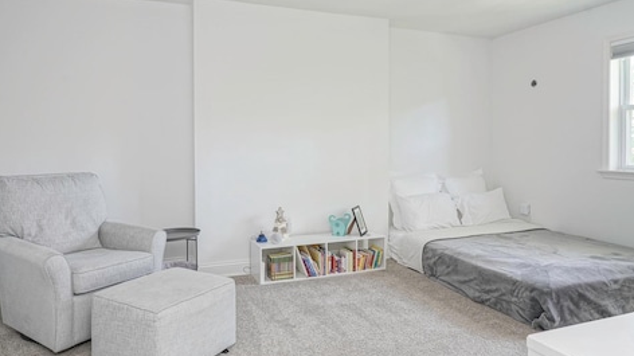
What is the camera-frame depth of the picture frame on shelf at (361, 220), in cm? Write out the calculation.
Opposite edges: (354, 206), (364, 235)
Physical size parallel to the image plane ≈ 29.5 cm
Size in the image = √((364 - 354)² + (235 - 206)²) = 31 px
Focal length ≈ 400 px
Depth = focal length · physical size / size in the image = 400 · 29.5 / 31 = 380.6 cm
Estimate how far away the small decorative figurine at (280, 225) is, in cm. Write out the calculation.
Opposite edges: (280, 206), (280, 242)
Physical size parallel to the image plane ≈ 31.8 cm
Size in the image = 242 - 206 = 36 px
Depth = focal length · physical size / size in the image = 400 · 31.8 / 36 = 353.3 cm
